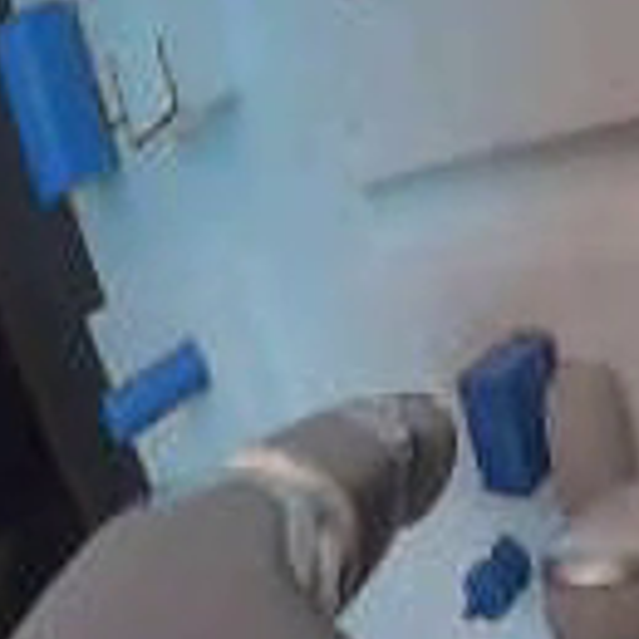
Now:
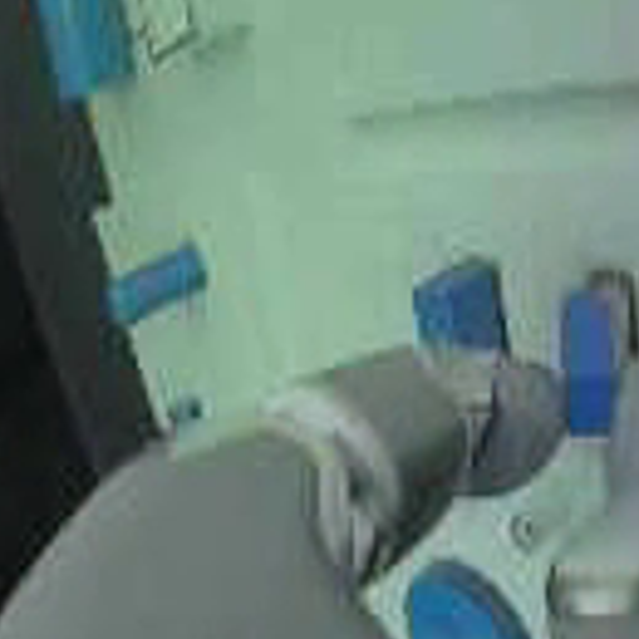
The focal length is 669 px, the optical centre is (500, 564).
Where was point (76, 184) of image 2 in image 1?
[66, 292]
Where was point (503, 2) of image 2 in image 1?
[546, 23]
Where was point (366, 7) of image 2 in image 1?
[374, 52]
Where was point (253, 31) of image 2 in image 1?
[244, 99]
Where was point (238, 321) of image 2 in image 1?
[249, 425]
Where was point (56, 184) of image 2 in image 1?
[48, 296]
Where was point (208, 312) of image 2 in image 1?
[214, 415]
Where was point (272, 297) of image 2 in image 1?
[286, 396]
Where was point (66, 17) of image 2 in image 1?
[40, 109]
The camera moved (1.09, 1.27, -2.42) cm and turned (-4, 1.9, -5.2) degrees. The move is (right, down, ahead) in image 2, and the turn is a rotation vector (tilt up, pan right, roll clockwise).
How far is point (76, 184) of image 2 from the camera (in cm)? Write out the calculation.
In image 1: (66, 292)
Lens distortion: too large to triangulate
Estimated depth ≈ 32.9 cm
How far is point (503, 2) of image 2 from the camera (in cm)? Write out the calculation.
In image 1: (546, 23)
Lens distortion: too large to triangulate
Estimated depth ≈ 11.8 cm
